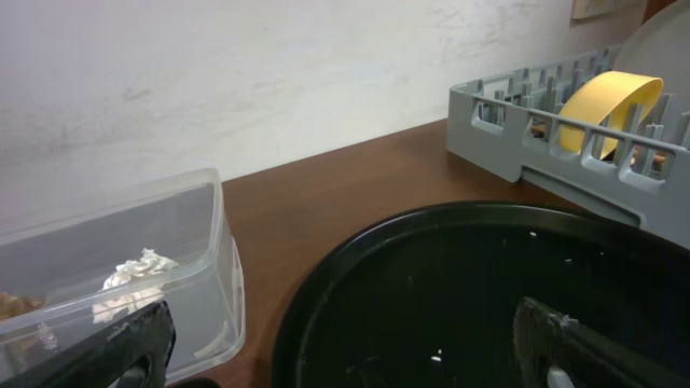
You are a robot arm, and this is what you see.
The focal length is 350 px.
**Question:** Compute the depth of pixel (87,239) in camera coordinates. Use m. Format: JSON
**Answer:** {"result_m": 0.386}

**Question:** How far does the camera sit from pixel (203,241)? Use m. Format: JSON
**Answer:** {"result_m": 0.422}

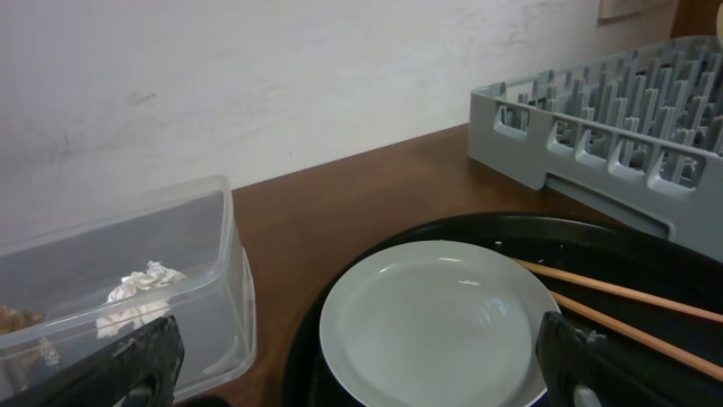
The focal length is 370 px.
**Question:** Compute the depth of pixel (528,261) in camera coordinates. Use m. Format: JSON
**Answer:** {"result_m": 0.361}

**Question:** How far does the camera sit from pixel (403,216)? Use m. Format: JSON
**Answer:** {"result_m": 0.473}

